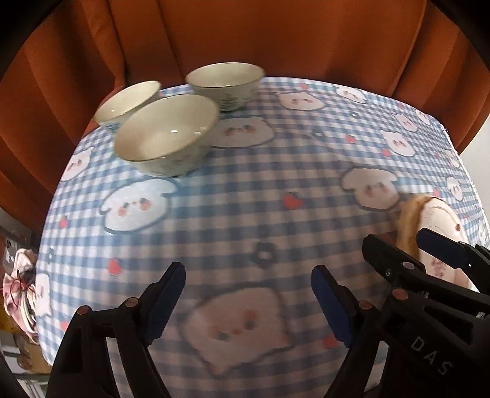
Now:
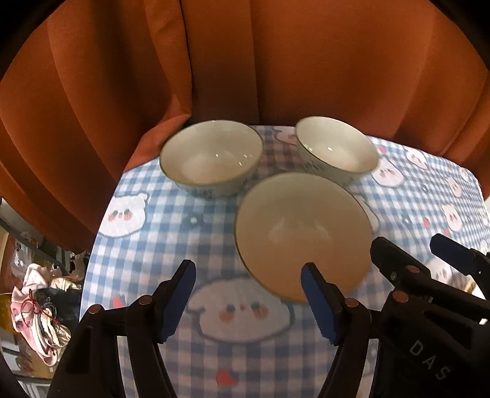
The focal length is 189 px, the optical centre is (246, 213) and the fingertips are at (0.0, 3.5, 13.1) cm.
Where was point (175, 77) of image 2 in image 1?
[110, 62]
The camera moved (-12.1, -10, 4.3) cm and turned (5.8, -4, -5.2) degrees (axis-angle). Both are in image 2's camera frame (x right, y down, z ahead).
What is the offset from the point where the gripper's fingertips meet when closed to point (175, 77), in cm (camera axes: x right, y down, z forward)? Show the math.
Same point in image 1: (110, 62)
Lens distortion: too large to triangulate
Estimated depth: about 20.6 cm
Right of the camera: about -10.3 cm
Down from the camera: about -19.7 cm
Offset = (right, down, depth) - fingertips = (-10.3, -19.7, 20.6) - (0.0, 3.5, 13.1) = (-10.3, -23.2, 7.5) cm
If I closed now, would that point be between the fingertips? no
